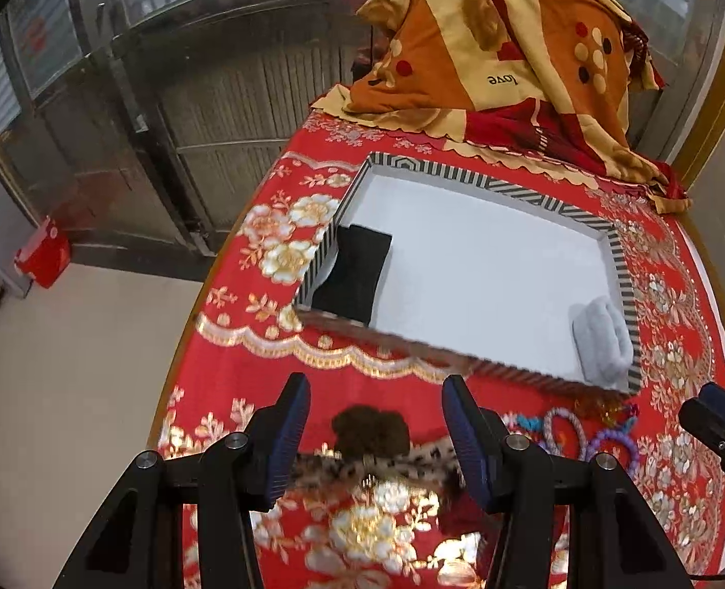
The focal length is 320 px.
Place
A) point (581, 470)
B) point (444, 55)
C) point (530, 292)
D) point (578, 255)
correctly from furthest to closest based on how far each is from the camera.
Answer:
point (444, 55)
point (578, 255)
point (530, 292)
point (581, 470)

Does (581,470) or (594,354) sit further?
(594,354)

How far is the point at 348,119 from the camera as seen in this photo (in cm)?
47.2

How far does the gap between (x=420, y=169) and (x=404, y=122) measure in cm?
15.5

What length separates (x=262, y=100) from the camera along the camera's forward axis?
0.73 meters

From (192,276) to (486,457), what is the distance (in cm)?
150.7

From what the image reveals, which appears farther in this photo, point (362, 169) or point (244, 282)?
point (362, 169)

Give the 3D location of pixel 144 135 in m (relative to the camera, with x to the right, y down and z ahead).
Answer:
(-0.776, -0.570, 0.814)

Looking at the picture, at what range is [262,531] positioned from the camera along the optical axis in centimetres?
18.6

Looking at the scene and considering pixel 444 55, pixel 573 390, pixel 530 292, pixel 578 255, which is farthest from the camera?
pixel 444 55

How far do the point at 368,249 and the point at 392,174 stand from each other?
0.480ft

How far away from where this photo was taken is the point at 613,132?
0.41m

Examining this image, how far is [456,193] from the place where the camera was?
14.45 inches

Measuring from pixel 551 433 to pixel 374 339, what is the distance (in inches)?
6.60

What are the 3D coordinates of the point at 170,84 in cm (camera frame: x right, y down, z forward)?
(-59.2, -64.5, 66.8)

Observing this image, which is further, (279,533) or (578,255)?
(578,255)

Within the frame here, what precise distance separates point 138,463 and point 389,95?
57.7 cm

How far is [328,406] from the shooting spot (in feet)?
0.80

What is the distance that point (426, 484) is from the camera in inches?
8.14

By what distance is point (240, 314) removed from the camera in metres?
0.28

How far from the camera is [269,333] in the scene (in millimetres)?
277

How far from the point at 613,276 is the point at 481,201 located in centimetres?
19.1

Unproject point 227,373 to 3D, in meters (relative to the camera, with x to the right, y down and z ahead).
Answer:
(-0.120, 0.069, 0.255)
